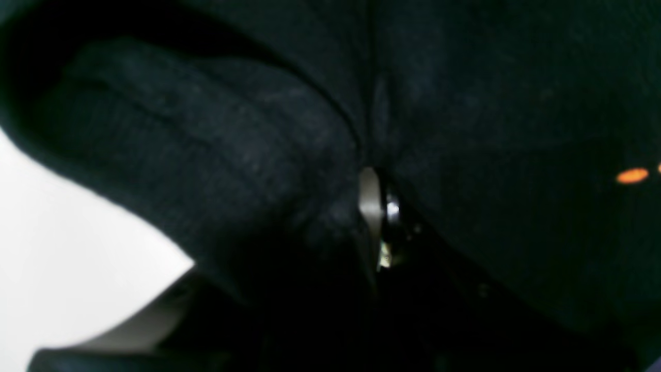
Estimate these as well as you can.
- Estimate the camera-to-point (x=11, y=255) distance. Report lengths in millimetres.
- around 149 mm
